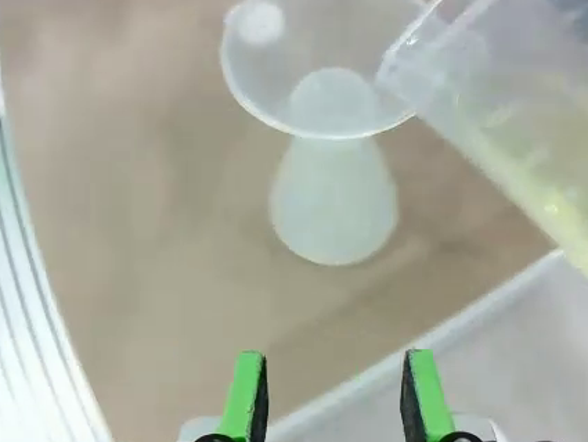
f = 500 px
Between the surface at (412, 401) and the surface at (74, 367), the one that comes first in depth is the surface at (412, 401).
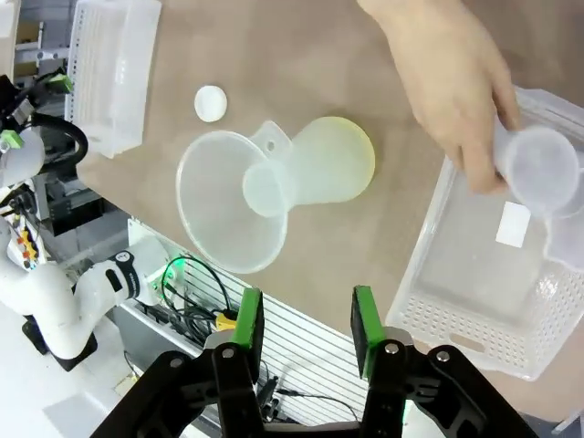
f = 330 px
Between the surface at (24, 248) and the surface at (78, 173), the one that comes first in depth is the surface at (78, 173).
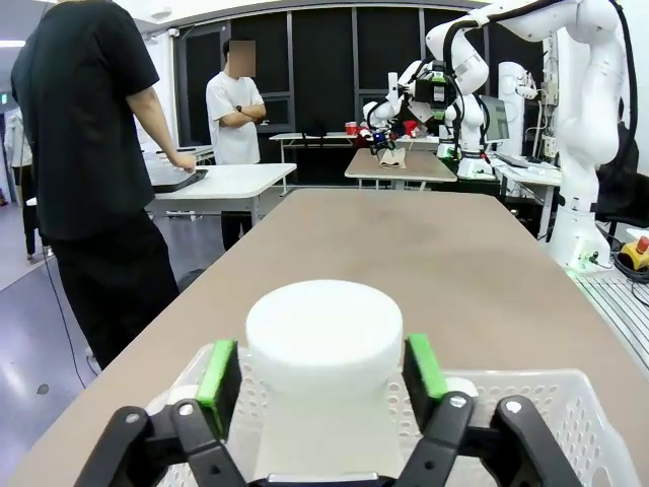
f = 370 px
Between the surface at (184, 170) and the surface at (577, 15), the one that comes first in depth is the surface at (577, 15).
